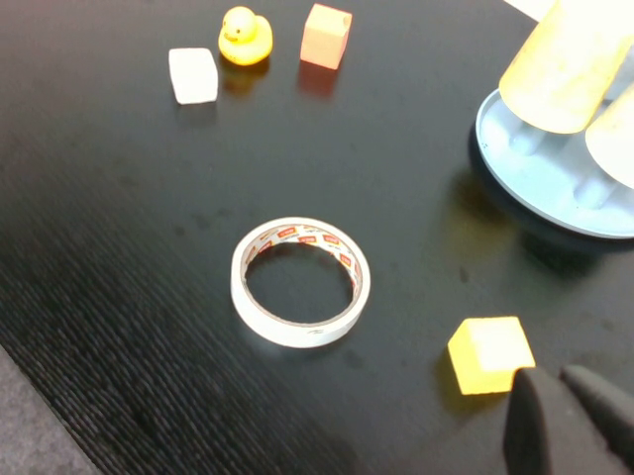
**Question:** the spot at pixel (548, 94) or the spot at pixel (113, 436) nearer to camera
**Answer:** the spot at pixel (113, 436)

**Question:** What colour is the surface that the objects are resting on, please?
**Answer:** The surface is black or very dark.

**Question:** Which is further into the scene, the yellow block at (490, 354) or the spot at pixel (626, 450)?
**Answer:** the yellow block at (490, 354)

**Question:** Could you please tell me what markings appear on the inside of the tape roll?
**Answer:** The inside of the roll has a repeating pattern of small red or orange printed patches on a pale background.

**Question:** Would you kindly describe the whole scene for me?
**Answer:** A dark tabletop holds a roll of tape near the middle, with a small rubber duck, a white block and an orange block towards the top. On the right, pale yellow cup-like objects rest on a light blue round dish, and a yellow block sits below them. Dark gripper fingers are visible in the bottom right corner.

